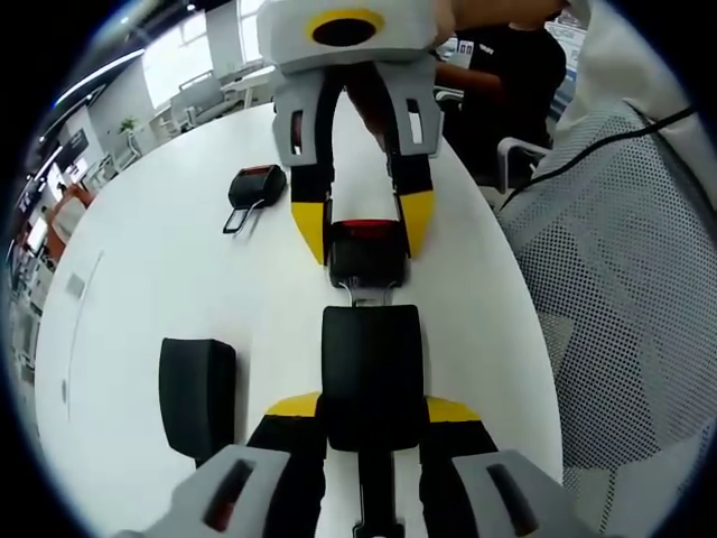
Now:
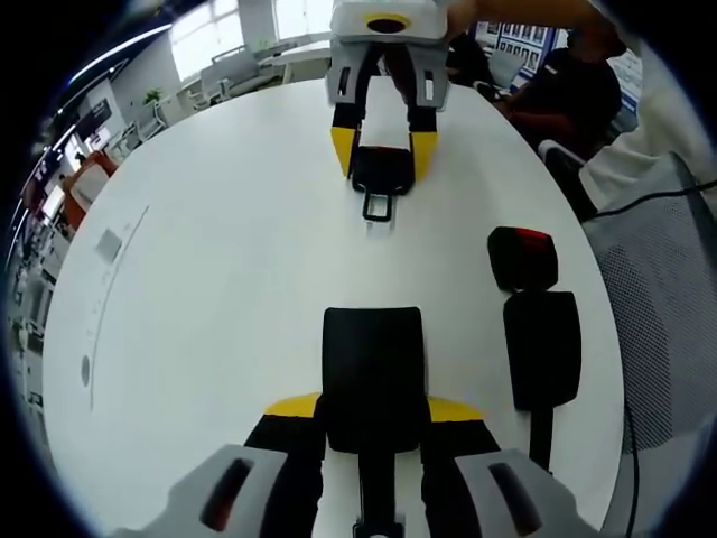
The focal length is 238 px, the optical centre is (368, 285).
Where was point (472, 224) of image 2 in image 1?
hidden
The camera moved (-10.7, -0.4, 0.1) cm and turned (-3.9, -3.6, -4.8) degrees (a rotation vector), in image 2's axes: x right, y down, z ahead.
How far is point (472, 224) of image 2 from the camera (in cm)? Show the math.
Match in image 1: hidden, so can't triangulate
Estimated depth ≈ 18.0 cm
